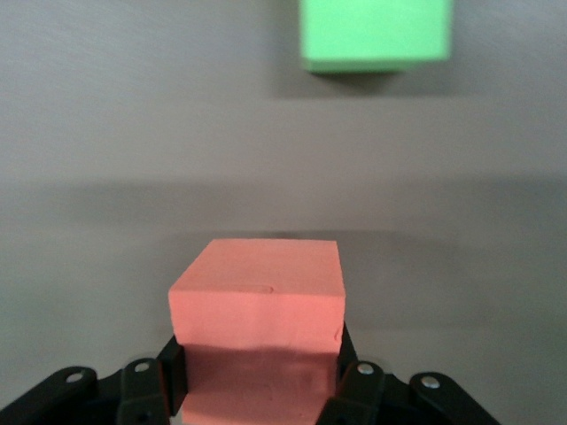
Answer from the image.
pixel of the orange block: <256, 292>
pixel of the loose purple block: Not in view
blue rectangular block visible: No
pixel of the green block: <376, 34>
